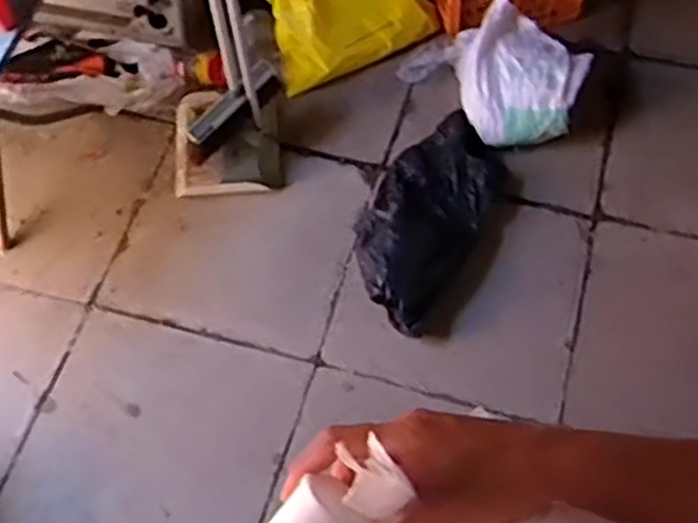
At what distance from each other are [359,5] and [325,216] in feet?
1.918

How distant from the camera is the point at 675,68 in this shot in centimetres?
208.2

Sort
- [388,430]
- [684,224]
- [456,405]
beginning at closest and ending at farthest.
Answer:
[388,430], [456,405], [684,224]

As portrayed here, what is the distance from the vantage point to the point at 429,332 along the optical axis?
1.662 metres

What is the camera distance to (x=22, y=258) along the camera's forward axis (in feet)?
6.217

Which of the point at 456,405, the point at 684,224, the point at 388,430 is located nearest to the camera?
the point at 388,430

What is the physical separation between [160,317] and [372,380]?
523 mm

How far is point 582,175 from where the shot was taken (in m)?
1.904

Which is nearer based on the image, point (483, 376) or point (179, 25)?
point (483, 376)

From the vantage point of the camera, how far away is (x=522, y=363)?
1671 millimetres

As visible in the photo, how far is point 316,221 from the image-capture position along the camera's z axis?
1.924 metres

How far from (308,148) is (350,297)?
462mm

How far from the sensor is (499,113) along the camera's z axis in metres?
1.902

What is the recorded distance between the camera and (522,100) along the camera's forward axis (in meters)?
1.870

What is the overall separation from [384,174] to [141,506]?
35.22 inches

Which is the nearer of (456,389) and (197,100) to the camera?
(456,389)

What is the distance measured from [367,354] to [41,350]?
71.0 centimetres

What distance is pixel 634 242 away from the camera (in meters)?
1.813

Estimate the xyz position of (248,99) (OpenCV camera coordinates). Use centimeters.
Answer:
(-22.7, -36.7, 181.4)

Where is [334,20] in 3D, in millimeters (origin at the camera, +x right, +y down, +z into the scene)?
(-36, -630, 2075)

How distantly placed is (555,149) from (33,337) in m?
1.291

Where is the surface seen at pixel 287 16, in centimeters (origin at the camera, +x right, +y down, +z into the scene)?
(-15.8, -63.2, 205.5)
